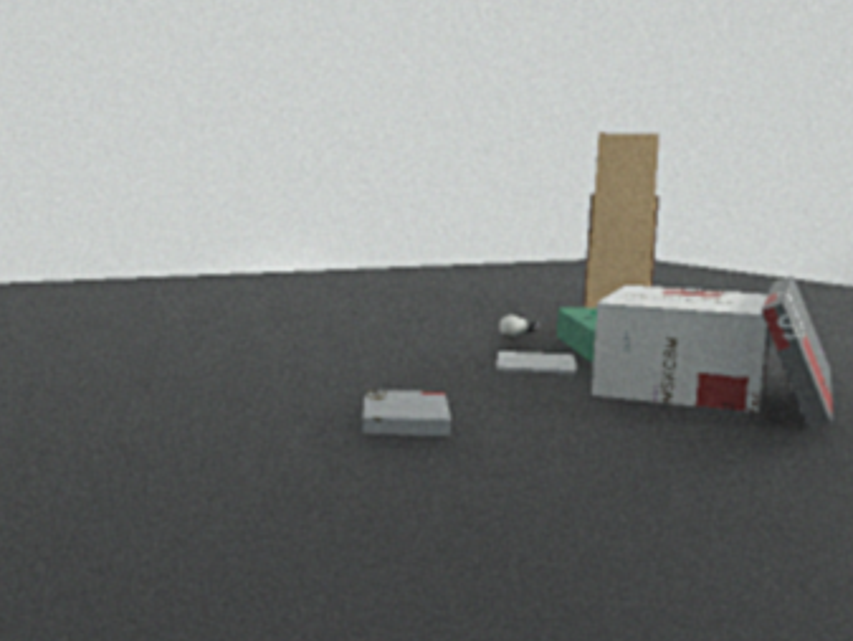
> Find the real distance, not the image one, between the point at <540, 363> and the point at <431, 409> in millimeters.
203 millimeters
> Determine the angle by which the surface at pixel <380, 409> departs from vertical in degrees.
88°
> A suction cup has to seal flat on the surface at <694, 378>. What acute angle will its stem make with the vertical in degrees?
90°
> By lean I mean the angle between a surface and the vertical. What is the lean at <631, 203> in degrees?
20°
